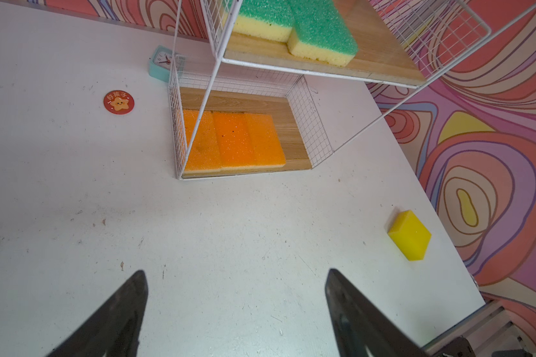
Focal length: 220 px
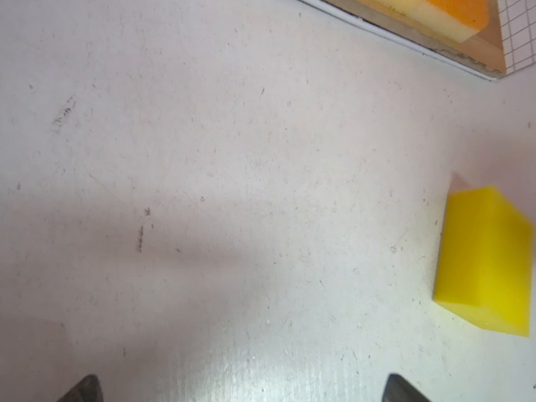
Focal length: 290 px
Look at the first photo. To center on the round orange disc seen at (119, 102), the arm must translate left.
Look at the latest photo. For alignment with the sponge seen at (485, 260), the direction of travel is right.
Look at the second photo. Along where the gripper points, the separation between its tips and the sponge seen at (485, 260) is 10 cm.
